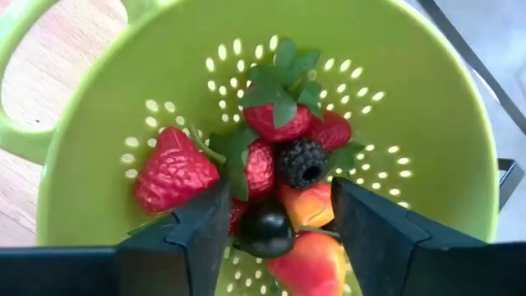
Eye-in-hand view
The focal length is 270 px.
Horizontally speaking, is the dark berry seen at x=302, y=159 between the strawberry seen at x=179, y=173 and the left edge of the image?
no
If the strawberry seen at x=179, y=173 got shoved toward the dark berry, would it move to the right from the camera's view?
yes
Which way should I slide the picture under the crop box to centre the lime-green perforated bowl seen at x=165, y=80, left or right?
right
